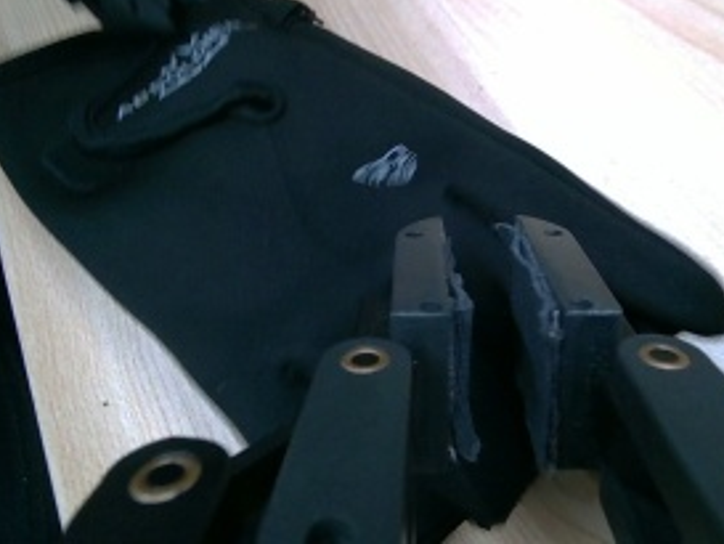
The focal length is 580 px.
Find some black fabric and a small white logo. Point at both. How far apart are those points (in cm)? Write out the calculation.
Black fabric: pixel (224, 152), depth ≈ 17.2 cm
Small white logo: pixel (208, 41), depth ≈ 18.4 cm
Offset in the image plane ≈ 3.9 cm
Depth offset = 18.4 - 17.2 = 1.2 cm
Distance = √(offset in the image plane² + depth offset²) = √(3.9² + 1.2²) = 4.1 cm
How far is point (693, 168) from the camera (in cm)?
16.2
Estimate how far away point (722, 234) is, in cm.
15.2
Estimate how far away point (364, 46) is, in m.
0.198
